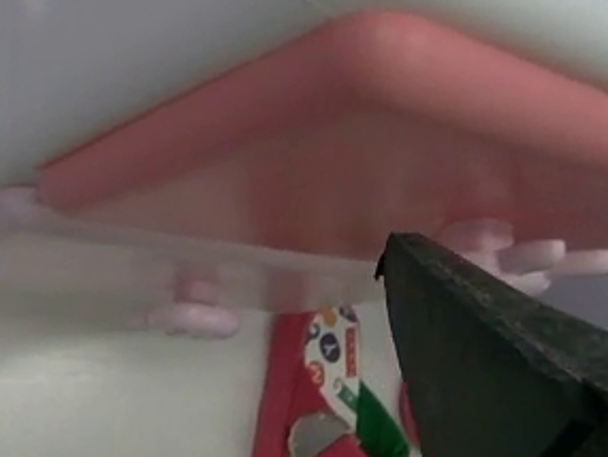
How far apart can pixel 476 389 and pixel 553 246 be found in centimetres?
23.3

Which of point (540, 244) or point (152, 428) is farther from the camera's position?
point (152, 428)

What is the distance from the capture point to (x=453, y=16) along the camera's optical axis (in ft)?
0.656

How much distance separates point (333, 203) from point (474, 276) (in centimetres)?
18.5

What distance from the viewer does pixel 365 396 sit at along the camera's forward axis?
76.3 centimetres

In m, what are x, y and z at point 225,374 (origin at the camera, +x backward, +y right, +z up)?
(-0.717, -0.068, -0.123)

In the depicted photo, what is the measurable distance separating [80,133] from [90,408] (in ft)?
1.297

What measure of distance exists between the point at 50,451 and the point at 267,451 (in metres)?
0.187

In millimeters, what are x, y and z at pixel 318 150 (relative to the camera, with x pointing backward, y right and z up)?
(-242, 4, 23)

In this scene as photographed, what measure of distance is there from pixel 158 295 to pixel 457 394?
1.420 feet

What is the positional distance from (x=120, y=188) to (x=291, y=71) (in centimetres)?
9.9

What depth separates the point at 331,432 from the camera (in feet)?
2.235

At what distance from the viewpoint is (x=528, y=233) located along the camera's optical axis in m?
0.358

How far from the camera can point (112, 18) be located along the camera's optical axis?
0.255 meters

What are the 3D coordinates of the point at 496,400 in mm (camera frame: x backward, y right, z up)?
(-104, 22, -20)

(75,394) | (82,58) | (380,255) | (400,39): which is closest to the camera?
(400,39)

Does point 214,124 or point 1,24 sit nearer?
point 214,124

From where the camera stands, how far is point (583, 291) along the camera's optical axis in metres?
0.972

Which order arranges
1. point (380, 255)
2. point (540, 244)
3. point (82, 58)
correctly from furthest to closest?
point (380, 255) → point (540, 244) → point (82, 58)

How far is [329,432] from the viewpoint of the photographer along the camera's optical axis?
68.2cm

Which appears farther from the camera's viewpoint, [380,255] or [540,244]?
[380,255]

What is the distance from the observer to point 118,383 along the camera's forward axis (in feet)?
2.120

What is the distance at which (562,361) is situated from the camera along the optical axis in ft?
0.299
